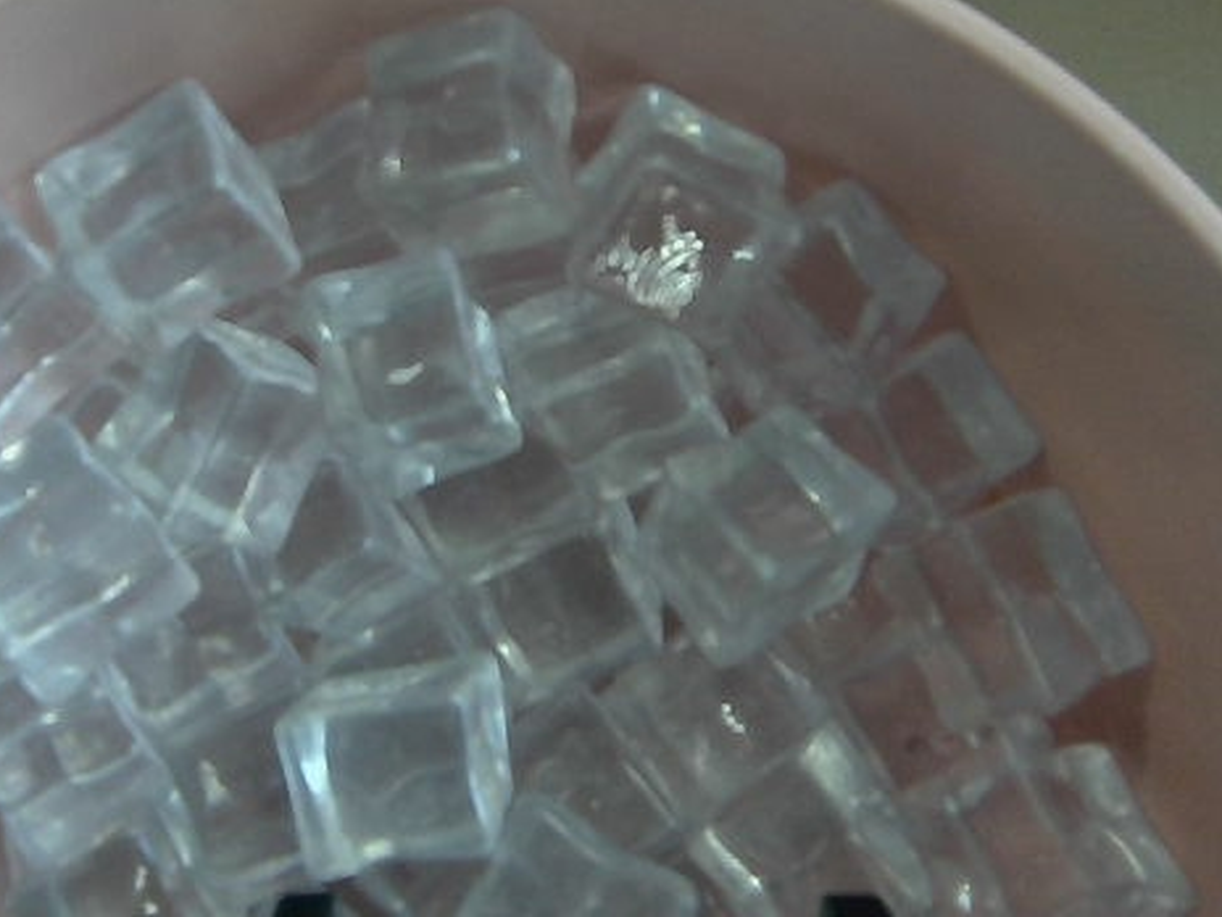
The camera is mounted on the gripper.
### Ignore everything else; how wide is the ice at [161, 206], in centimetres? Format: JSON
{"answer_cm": 2.7}

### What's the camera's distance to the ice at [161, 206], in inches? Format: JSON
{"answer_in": 5.9}

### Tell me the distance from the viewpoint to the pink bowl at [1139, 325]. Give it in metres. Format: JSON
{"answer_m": 0.131}

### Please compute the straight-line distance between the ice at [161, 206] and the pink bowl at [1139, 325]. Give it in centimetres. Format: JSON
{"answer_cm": 11.3}

